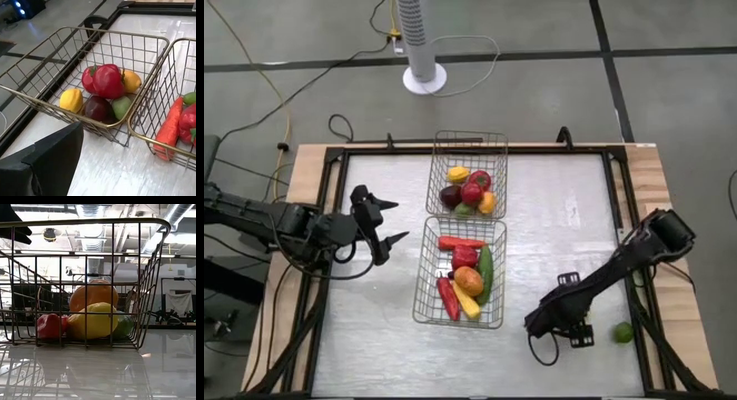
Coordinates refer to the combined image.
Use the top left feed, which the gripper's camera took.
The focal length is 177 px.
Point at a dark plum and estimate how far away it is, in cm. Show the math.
Pixel: (96, 107)
Opposite edges: (86, 104), (113, 115)
Apparent span = √((113 - 86)² + (115 - 104)²) = 29 px
Real span ≈ 6.0 cm
Distance from the camera = focal length × real span / apparent span = 177 × 6.0 / 29 = 36.6 cm
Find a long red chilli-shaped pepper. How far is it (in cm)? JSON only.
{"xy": [169, 129], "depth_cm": 31.1}
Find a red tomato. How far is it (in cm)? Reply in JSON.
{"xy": [108, 81], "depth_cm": 34.3}
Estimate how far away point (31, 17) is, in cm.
319.5
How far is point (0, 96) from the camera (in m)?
1.879
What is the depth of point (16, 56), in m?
2.376
